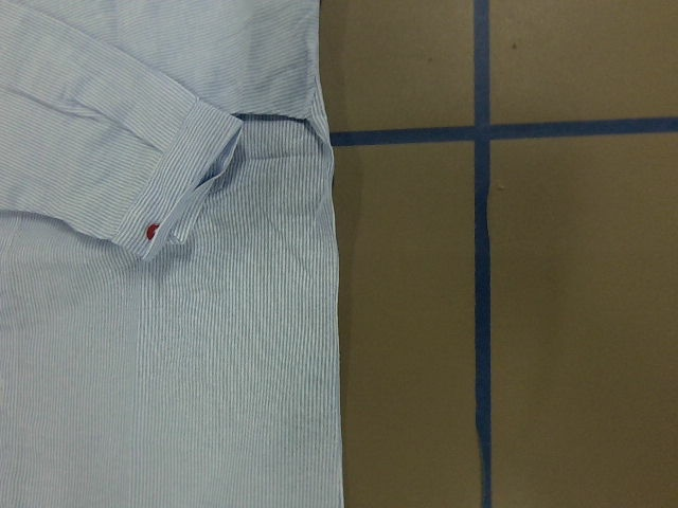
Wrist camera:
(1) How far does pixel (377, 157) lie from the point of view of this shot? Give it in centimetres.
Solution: 33.4 centimetres
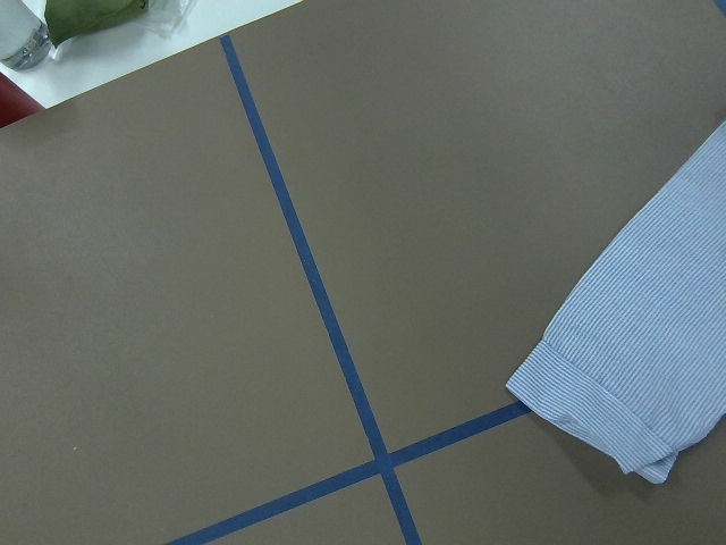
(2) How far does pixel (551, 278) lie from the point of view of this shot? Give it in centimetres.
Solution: 39.7 centimetres
